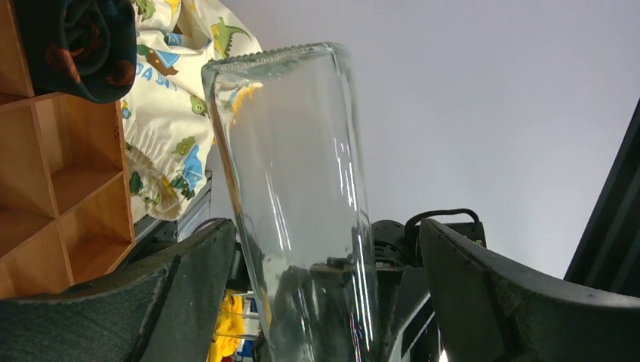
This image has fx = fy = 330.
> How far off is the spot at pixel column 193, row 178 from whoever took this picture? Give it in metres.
0.400 metres
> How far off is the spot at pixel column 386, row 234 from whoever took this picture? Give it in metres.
0.309 metres
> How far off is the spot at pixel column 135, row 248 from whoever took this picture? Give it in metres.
0.429 metres
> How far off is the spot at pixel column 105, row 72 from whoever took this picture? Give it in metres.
0.244 metres
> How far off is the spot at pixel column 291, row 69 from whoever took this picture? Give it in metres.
0.106 metres
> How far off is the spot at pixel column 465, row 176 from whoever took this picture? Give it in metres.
0.764 metres
